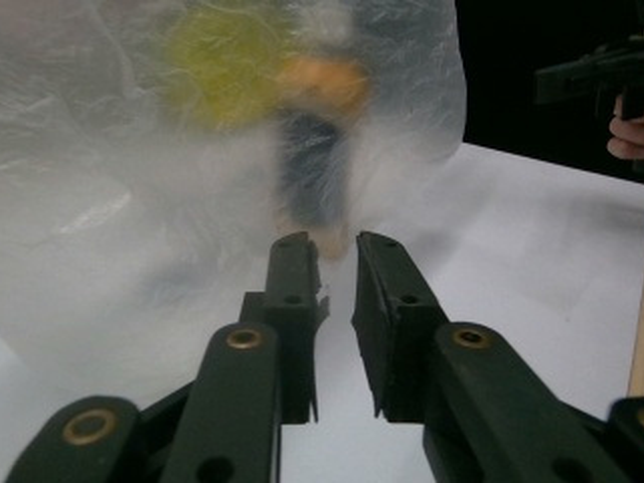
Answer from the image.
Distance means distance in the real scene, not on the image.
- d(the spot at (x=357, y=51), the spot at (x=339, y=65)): 1.6 centimeters
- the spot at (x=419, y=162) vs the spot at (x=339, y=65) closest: the spot at (x=339, y=65)
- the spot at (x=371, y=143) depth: 31.0 centimeters
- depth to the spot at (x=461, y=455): 6.8 centimeters
